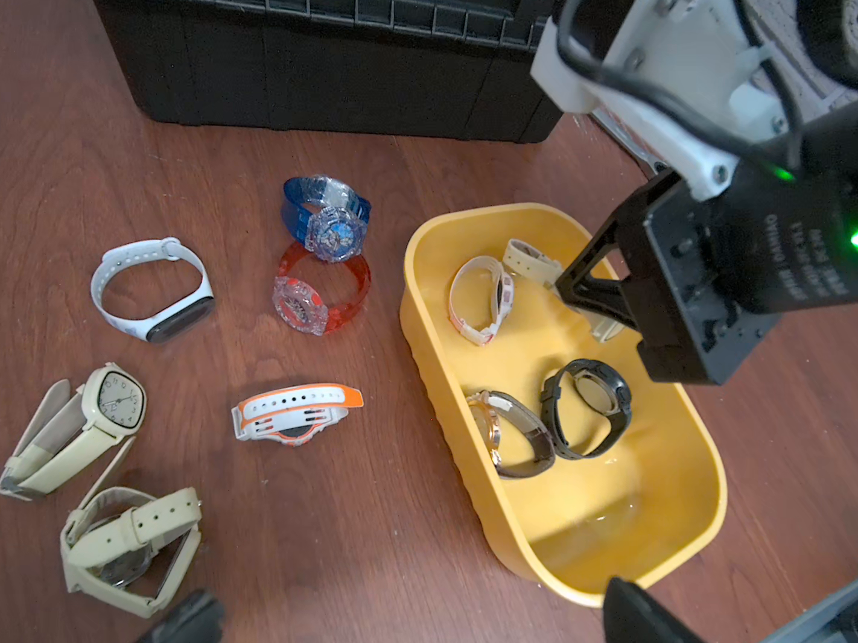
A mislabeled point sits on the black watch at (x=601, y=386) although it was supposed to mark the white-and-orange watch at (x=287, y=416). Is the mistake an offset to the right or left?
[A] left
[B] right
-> B
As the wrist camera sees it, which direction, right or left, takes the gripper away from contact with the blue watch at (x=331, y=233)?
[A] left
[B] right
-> B
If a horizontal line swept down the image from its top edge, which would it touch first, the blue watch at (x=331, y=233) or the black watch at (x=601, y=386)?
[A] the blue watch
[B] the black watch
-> A
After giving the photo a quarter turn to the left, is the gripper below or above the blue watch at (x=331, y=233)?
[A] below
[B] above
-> B
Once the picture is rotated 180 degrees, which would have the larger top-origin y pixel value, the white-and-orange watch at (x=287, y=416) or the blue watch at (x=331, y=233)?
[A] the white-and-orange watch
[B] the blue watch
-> B
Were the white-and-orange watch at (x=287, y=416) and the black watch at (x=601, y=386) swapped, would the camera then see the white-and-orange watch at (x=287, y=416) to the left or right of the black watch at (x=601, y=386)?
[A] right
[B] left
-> A
